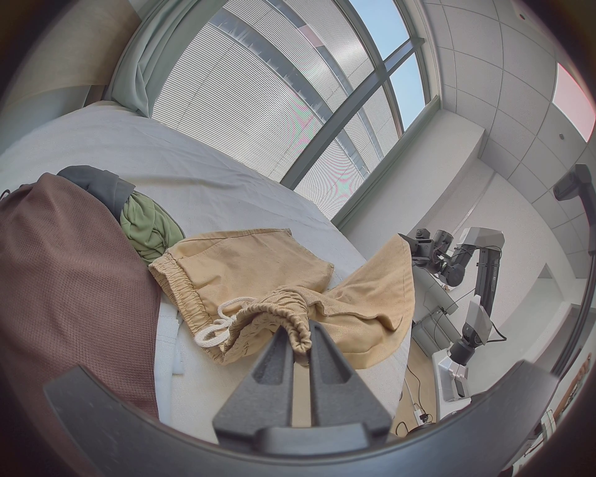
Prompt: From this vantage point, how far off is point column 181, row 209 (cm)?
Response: 30.2 cm, roughly.

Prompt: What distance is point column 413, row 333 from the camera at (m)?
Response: About 1.816 m.

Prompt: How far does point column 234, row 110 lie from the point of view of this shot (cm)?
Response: I'd estimate 88.1 cm.

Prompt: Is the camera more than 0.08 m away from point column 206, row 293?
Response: Yep

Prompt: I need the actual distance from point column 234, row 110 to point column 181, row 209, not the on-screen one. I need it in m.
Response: 1.028 m

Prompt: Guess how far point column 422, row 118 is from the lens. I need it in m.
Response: It's roughly 1.560 m from the lens.

